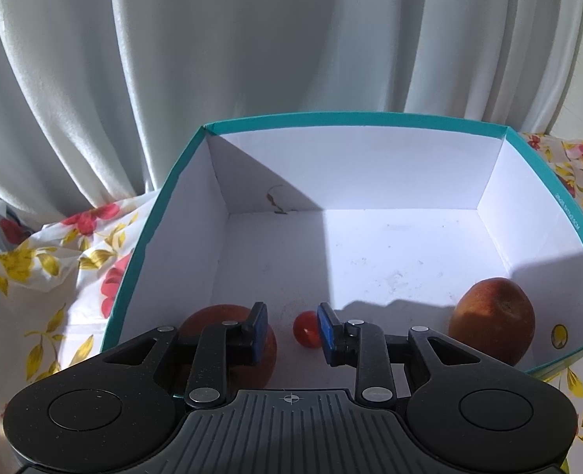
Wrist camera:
1. Which sits closer to the camera, the surface at (189, 349) or the surface at (69, 282), in this frame?
surface at (189, 349)
2. Which one is more in the foreground, the surface at (415, 89) or the surface at (127, 447)?
surface at (127, 447)
3. depth check: the surface at (247, 221) beyond the surface at (345, 351)?
yes
